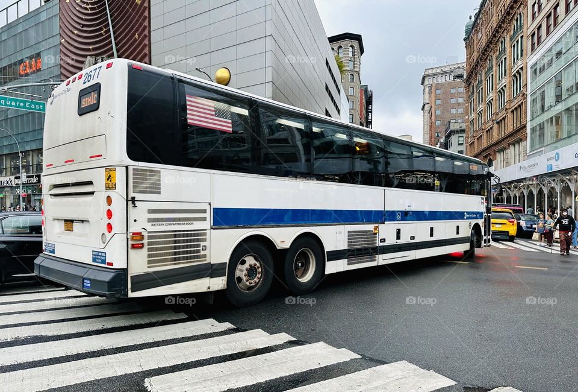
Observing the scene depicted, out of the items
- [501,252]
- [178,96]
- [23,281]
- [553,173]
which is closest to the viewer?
[178,96]

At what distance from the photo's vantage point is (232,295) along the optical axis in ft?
20.4

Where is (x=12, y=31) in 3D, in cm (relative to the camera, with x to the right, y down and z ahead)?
(-3430, -2046, 4956)

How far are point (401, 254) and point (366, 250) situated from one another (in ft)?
5.20

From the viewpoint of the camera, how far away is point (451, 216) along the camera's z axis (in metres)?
12.4

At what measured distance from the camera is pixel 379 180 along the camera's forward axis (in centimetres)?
945

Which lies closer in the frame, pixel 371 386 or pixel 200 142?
pixel 371 386

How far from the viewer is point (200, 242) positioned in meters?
5.74

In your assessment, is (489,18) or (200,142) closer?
(200,142)

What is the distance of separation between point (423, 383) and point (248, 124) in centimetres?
449

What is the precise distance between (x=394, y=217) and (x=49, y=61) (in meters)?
47.0

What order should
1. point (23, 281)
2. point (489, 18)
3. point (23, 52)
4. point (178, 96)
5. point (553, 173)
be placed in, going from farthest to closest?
1. point (489, 18)
2. point (23, 52)
3. point (553, 173)
4. point (23, 281)
5. point (178, 96)

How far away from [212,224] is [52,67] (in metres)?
47.4

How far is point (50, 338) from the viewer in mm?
4965

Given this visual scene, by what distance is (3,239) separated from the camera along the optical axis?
7496 mm

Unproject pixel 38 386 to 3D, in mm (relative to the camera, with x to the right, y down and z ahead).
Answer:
(-2256, 1713, 3598)

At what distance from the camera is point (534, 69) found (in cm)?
4022

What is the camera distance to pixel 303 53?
29672 mm

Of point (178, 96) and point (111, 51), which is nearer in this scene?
point (178, 96)

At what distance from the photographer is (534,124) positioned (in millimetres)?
39844

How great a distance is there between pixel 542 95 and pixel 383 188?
120 feet

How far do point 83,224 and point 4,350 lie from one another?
1749 millimetres

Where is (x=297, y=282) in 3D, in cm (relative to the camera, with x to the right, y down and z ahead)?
(15, 159, 736)
